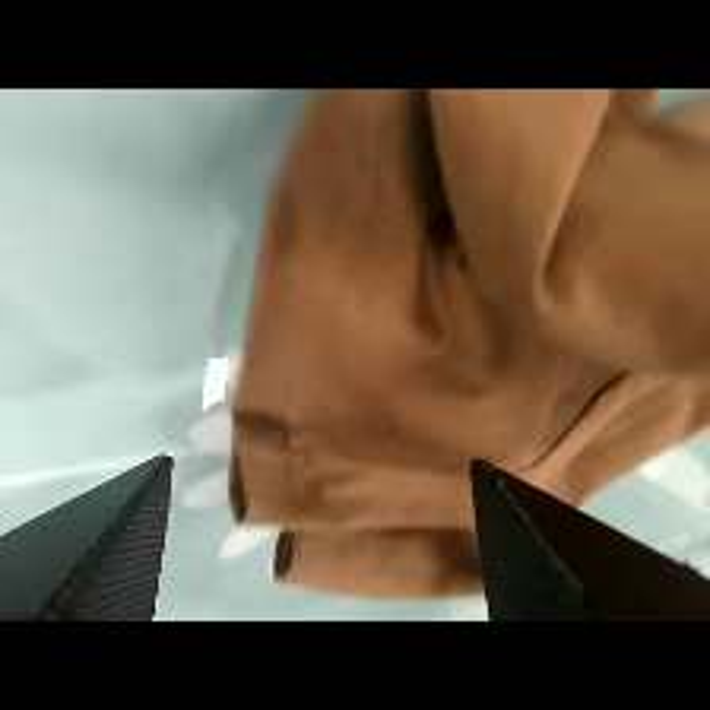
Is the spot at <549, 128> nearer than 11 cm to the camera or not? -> no
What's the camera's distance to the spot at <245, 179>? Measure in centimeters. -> 16.6 cm
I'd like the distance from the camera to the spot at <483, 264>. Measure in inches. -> 8.6 in
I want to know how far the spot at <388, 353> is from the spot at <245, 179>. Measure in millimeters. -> 73 mm
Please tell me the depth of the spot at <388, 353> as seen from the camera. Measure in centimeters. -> 21.8 cm
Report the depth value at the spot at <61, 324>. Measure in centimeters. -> 16.2 cm
